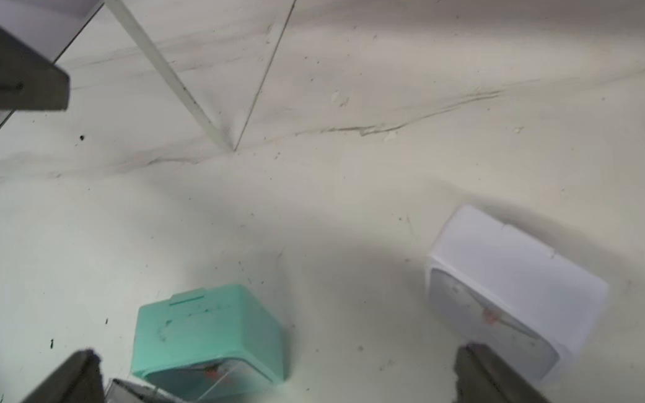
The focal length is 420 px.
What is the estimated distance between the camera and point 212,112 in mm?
343

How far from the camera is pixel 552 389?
22.0 cm

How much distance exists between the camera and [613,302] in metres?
0.227

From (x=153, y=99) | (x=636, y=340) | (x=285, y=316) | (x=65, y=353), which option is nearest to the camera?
(x=636, y=340)

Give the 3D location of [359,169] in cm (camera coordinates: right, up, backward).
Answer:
(2.3, 2.2, -28.8)

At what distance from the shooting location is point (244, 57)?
14.19 inches

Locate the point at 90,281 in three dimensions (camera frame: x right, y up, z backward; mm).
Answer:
(-174, -55, -305)

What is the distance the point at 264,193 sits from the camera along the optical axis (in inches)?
11.74

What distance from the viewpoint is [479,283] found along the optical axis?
0.185 m

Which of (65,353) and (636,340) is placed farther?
(65,353)

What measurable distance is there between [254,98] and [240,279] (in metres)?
0.140

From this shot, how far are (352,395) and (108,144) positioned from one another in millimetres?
280

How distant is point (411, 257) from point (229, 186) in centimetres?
13.7

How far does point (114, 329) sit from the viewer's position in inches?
11.22

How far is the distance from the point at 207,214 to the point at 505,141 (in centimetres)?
20.5

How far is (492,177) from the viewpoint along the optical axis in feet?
0.867

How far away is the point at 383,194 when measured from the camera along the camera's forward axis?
0.909 ft

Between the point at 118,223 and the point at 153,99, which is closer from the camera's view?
the point at 118,223

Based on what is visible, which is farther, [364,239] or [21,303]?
[21,303]

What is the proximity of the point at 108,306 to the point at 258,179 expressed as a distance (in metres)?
0.134

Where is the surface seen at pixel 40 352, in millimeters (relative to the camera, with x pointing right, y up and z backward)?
(-200, -98, -291)

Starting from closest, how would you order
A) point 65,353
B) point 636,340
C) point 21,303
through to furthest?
point 636,340 → point 65,353 → point 21,303

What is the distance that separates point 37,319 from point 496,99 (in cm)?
35.7
